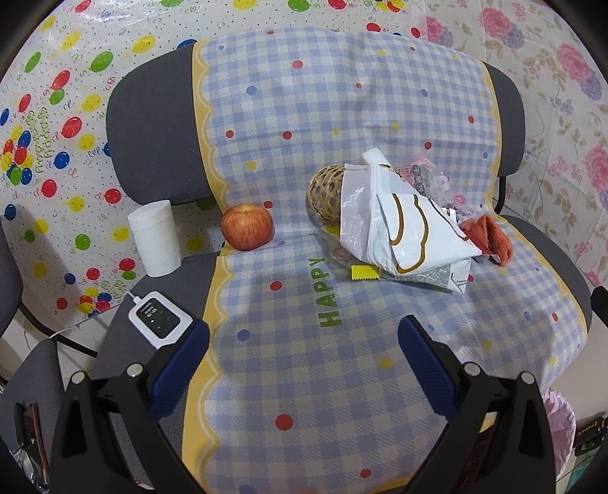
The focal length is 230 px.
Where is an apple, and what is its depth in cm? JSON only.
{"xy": [247, 225], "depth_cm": 33.3}
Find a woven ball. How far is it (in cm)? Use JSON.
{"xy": [323, 191], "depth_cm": 29.5}
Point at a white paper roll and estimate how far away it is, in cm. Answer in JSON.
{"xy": [152, 224], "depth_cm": 28.5}
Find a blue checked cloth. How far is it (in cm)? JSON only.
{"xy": [317, 400], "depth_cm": 17.8}
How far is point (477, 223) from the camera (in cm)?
28.1
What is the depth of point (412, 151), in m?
0.345
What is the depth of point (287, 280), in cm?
30.0
